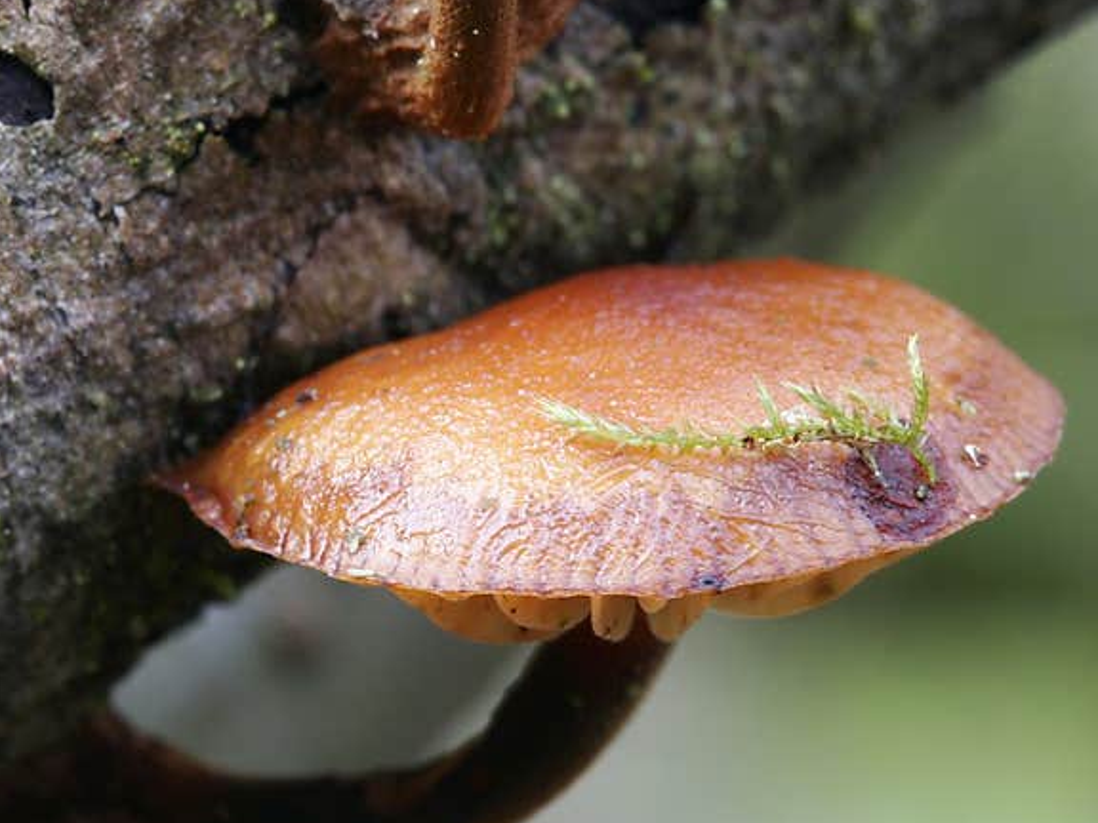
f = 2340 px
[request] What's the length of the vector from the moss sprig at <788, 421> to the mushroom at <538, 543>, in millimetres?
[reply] 11 mm
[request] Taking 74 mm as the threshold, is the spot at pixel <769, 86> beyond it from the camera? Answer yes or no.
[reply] yes
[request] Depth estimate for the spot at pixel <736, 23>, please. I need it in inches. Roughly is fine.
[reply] 4 in
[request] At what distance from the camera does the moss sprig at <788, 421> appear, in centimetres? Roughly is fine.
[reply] 9 cm
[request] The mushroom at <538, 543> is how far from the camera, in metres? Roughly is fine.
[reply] 0.09 m
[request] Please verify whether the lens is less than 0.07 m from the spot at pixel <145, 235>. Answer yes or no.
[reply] no
